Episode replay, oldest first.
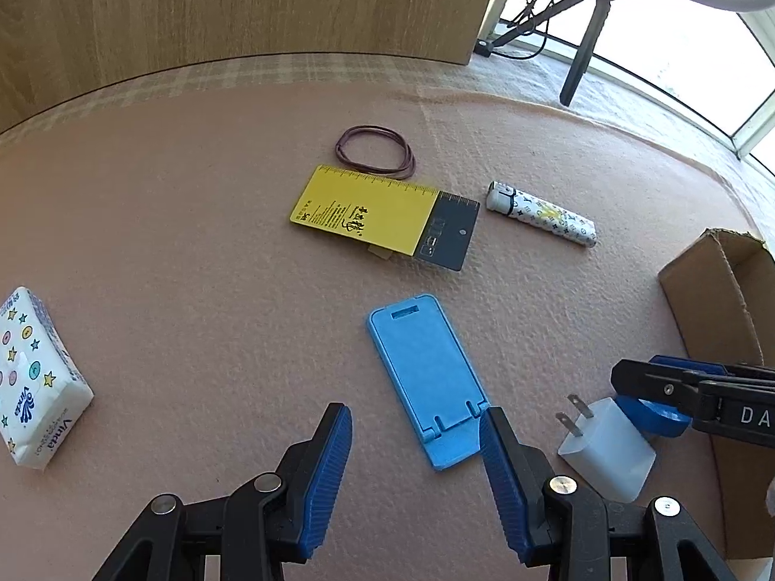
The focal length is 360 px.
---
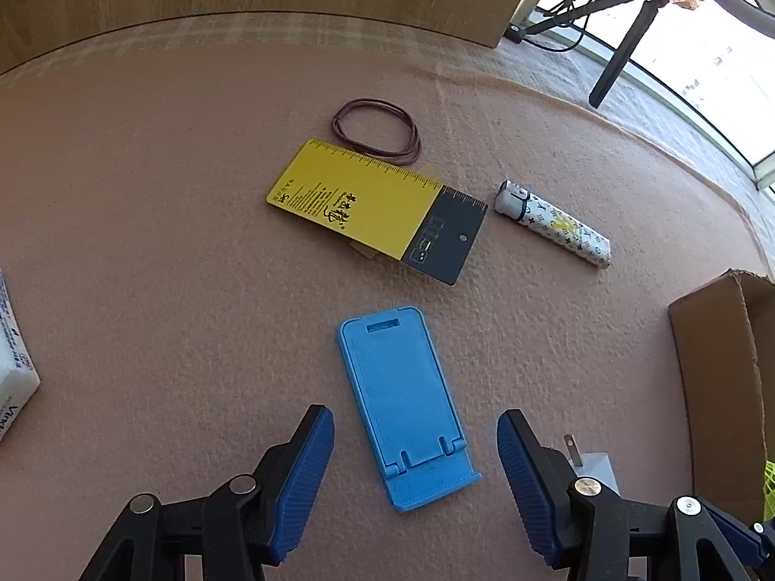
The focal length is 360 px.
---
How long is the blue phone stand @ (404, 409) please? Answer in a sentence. It's about 7.8 cm long.
